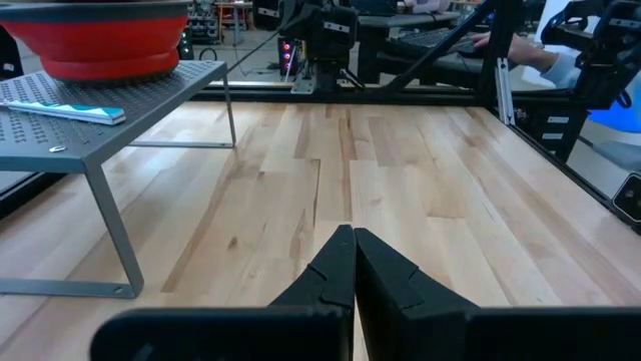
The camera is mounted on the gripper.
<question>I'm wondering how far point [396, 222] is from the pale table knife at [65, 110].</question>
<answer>Approx. 311 mm.</answer>
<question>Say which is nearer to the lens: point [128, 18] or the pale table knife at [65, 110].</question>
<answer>The pale table knife at [65, 110].</answer>
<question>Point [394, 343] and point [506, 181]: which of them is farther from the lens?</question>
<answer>Point [506, 181].</answer>
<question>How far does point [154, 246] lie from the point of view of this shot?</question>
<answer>Approx. 298 mm.</answer>
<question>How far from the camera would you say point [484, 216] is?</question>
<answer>Approx. 319 mm.</answer>
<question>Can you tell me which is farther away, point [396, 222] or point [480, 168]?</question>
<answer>Point [480, 168].</answer>
